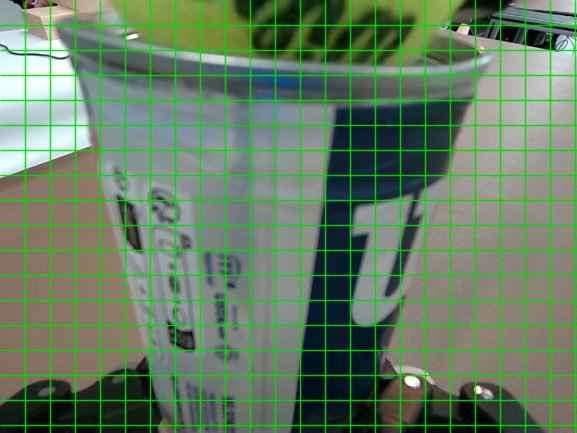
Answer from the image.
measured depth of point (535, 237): 13.5 inches.
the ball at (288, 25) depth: 2.1 inches.
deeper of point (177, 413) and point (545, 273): Point (545, 273).
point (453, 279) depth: 11.7 inches.
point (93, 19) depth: 2.7 inches.
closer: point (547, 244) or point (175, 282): Point (175, 282).
